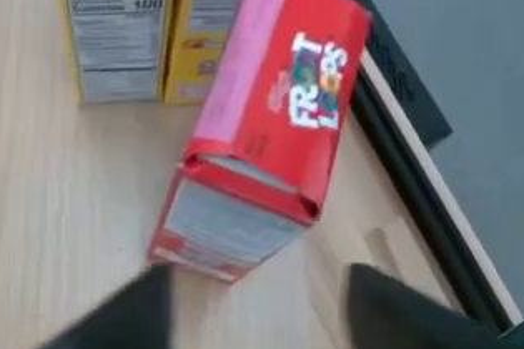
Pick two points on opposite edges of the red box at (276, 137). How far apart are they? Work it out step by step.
True size ≈ 3.7 cm
Edge pixels: (202, 110), (333, 159)
Apparent size = √((333 − 202)² + (159 − 110)²) = 140 px
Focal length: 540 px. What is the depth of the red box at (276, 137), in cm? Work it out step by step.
Depth = focal length × true size ÷ apparent size = 540 × 3.7 ÷ 140 = 14.3 cm
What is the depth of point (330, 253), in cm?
41.9
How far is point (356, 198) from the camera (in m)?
0.44
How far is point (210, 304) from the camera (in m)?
0.25
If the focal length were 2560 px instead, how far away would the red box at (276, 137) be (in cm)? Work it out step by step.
Depth = focal length × true size ÷ apparent size = 2560 × 3.7 ÷ 140 = 67.7 cm
